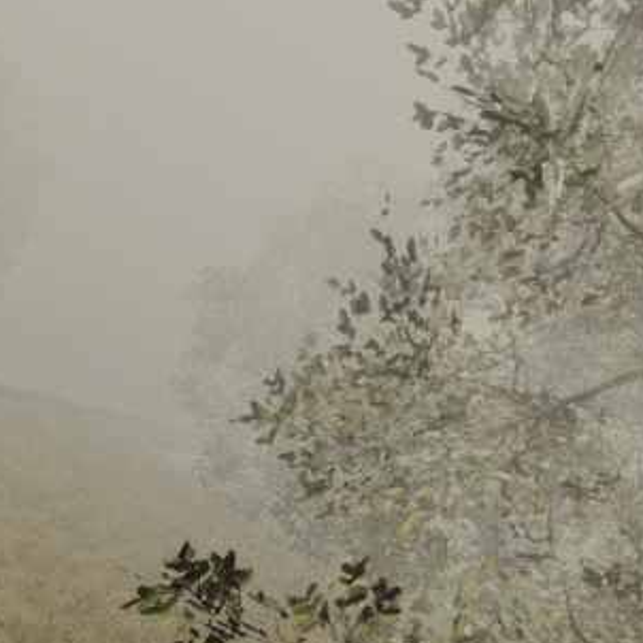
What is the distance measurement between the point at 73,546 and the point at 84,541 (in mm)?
693

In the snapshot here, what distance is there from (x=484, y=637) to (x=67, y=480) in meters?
19.9

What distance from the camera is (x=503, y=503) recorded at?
836cm

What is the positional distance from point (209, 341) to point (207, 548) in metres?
10.9

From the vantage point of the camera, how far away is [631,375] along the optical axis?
22.9 ft

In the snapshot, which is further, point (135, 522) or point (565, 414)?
point (135, 522)

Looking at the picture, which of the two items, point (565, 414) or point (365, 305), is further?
point (565, 414)

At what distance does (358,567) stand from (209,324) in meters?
26.3

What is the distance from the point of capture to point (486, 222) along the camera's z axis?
7266 millimetres

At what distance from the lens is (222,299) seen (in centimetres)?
3008

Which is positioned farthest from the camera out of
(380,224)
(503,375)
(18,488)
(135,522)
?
(380,224)

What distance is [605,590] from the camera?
6.53 metres

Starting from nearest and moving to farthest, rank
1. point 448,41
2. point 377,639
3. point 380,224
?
point 448,41
point 377,639
point 380,224

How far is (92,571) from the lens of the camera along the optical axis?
49.8 feet

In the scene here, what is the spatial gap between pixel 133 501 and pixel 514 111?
24323 mm

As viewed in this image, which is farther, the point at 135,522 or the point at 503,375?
the point at 135,522

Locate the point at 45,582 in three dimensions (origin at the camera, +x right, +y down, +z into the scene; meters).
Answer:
(-4.96, 4.93, 14.31)

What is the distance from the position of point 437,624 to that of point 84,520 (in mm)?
12985

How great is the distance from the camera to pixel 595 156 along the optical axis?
3751 mm

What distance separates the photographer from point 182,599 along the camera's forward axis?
16289 mm
